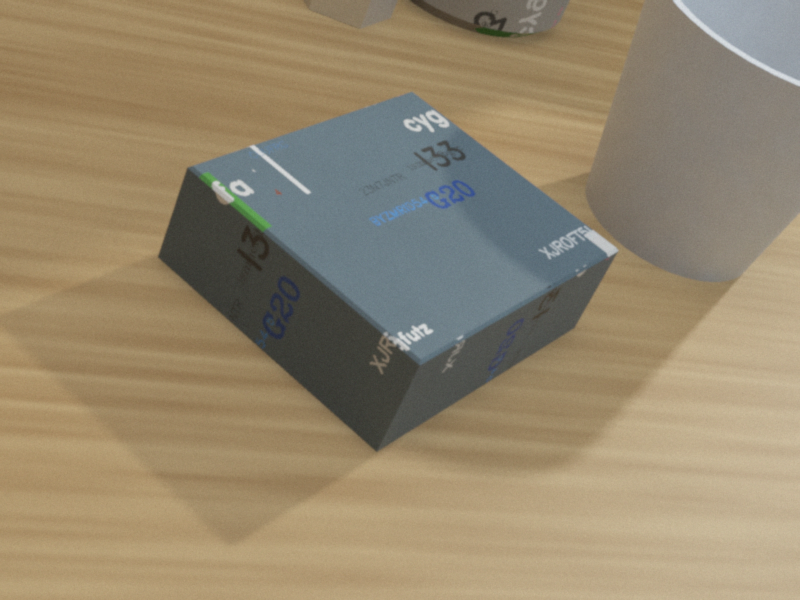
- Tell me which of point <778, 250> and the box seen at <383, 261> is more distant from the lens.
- point <778, 250>
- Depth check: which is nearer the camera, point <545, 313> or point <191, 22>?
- point <545, 313>
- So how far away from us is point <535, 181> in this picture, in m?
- 0.458 metres
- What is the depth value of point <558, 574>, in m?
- 0.329 metres
